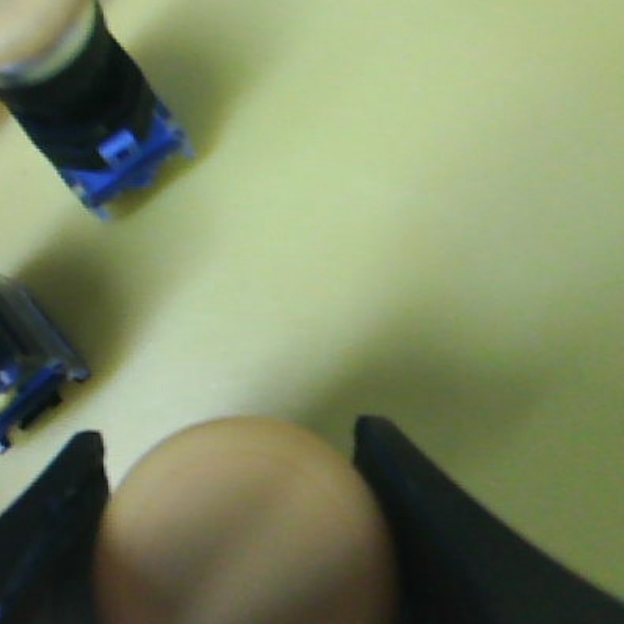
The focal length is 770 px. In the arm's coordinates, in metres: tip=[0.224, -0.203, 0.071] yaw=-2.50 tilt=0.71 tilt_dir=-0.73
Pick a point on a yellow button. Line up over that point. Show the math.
Yellow button: pixel (251, 533)
Where the gripper would land: (242, 485)
Gap right in the picture ≈ 0.005 m
Gap up in the picture ≈ -0.008 m
Picture right, in the arm's axes = (cos(yaw), sin(yaw)) = (cos(-2.50), sin(-2.50)) = (-0.801, -0.598)
Picture up, in the arm's axes = (-sin(yaw), cos(yaw)) = (0.598, -0.801)
Move = gap right × picture right + gap up × picture up = 0.005 × (-0.801, -0.598) + (-0.008) × (0.598, -0.801) = (-0.009, 0.003) m
Target = tip + move = (0.224, -0.203) + (-0.009, 0.003) = (0.215, -0.200) m
Distance to move = √((-0.009)² + 0.003²) = 0.009 m
Lined up before the move (within 0.02 m)? 0.009 < 0.02, so yes
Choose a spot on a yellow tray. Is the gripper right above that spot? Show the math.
Yellow tray: pixel (447, 181)
Where the gripper would land: (242, 485)
Gap right in the picture ≈ 0.042 m
Gap up in the picture ≈ 0.072 m
Picture right, in the arm's axes = (cos(yaw), sin(yaw)) = (cos(-2.50), sin(-2.50)) = (-0.801, -0.598)
Picture up, in the arm's axes = (-sin(yaw), cos(yaw)) = (0.598, -0.801)
Move = gap right × picture right + gap up × picture up = 0.042 × (-0.801, -0.598) + 0.072 × (0.598, -0.801) = (0.009, -0.083) m
Target = tip + move = (0.224, -0.203) + (0.009, -0.083) = (0.233, -0.286) m
Distance to move = √(0.009² + (-0.083)²) = 0.083 m
Lined up (within 0.02 m)? 0.083 ≥ 0.02, so no
